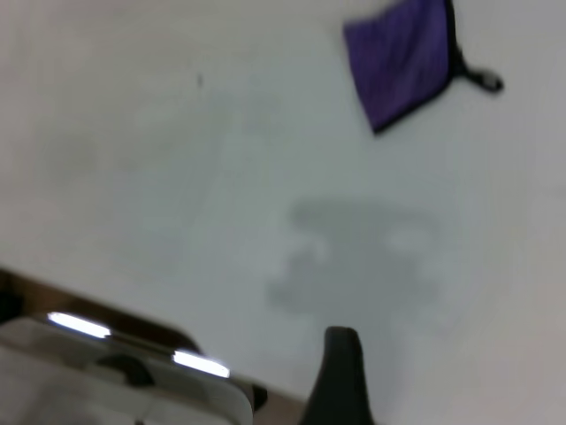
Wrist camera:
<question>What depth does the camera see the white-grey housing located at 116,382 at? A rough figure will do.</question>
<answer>~0.83 m</answer>
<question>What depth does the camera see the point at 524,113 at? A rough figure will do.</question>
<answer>~0.53 m</answer>
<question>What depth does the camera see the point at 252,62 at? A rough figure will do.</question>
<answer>~0.54 m</answer>
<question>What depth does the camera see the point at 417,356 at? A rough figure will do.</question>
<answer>~0.53 m</answer>
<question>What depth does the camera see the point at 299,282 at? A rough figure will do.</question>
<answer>~0.53 m</answer>
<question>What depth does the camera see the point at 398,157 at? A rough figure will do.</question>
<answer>~0.53 m</answer>
